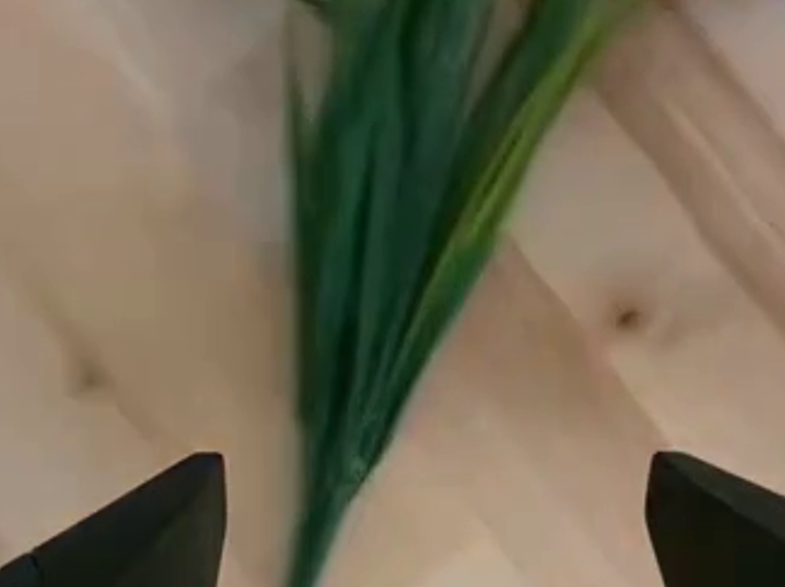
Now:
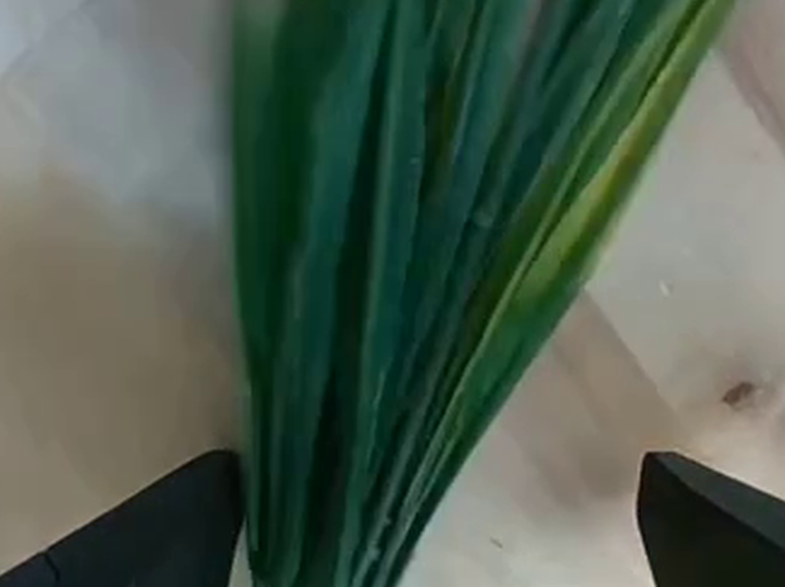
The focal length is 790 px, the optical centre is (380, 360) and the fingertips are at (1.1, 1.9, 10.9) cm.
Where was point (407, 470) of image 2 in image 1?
[390, 361]
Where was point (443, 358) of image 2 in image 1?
[410, 291]
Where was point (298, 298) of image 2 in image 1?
[336, 251]
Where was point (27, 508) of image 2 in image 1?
[172, 391]
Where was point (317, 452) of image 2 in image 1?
[339, 352]
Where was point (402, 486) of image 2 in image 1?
[387, 372]
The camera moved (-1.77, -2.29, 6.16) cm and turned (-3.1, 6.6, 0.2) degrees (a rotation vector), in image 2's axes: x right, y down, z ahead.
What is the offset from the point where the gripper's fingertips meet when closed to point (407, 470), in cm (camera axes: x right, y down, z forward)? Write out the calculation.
Match in image 1: (390, 361)
Lens distortion: small
Corrected for the turn = (390, 361) rotated by (3.1, -6.6, -0.2) degrees = (299, 318)
Parallax in y = 318 - 470 = -152 px
Pixels from centre = 318 - 360 = -42 px
Depth = (focal length * move down - pixels from centre * move ahead) / parallax = (790 * (-2.29) - (-42) * 6.16) / (-152) = (-1809.1 - (-258.72)) / (-152) = -1550.38 / (-152) = 10.2 cm
Right of the camera = (x - centre x) * depth / focal length = (407 - 380) * 10.2 / 790 = 0.3 cm
Down from the camera = (y - centre y) * depth / focal length = (470 - 360) * 10.2 / 790 = 1.4 cm
From the fingertips = (right, down, depth) - fingertips = (0.3, 1.4, 10.2) - (1.1, 1.9, 10.9) = (-0.8, -0.5, -0.7) cm
If I closed now, would that point be between the fingertips? yes
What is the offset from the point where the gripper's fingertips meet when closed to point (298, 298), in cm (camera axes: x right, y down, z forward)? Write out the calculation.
Match in image 1: (336, 251)
Lens distortion: small
Corrected for the turn = (336, 251) rotated by (3.1, -6.6, -0.2) degrees = (242, 206)
Parallax in y = 206 - 298 = -92 px
Pixels from centre = 206 - 360 = -154 px
Depth = (focal length * move down - pixels from centre * move ahead) / parallax = (790 * (-2.29) - (-154) * 6.16) / (-92) = (-1809.1 - (-948.64)) / (-92) = -860.46 / (-92) = 9.4 cm
Right of the camera = (x - centre x) * depth / focal length = (298 - 380) * 9.4 / 790 = -1.0 cm
Down from the camera = (y - centre y) * depth / focal length = (298 - 360) * 9.4 / 790 = -0.7 cm
From the fingertips = (right, down, depth) - fingertips = (-1.0, -0.7, 9.4) - (1.1, 1.9, 10.9) = (-2.1, -2.6, -1.5) cm
If I closed now, would that point be between the fingertips? no
